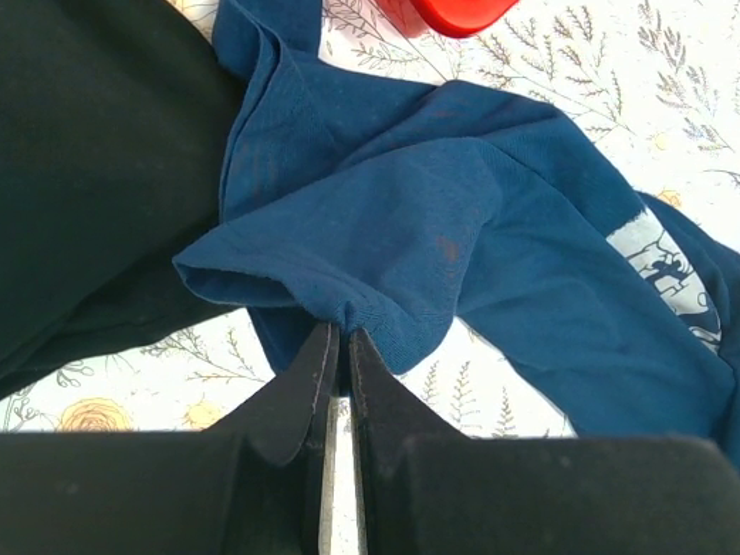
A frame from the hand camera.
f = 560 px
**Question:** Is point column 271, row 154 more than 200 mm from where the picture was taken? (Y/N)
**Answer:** Y.

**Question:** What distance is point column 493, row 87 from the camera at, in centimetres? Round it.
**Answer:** Looks like 31 cm.

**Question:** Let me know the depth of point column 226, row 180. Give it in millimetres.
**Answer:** It's 257 mm away.

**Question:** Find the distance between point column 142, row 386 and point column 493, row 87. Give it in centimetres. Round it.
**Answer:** Around 25 cm, point to point.

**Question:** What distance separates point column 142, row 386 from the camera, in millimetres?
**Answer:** It's 284 mm away.

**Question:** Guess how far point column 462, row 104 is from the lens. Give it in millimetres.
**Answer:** It's about 285 mm away.

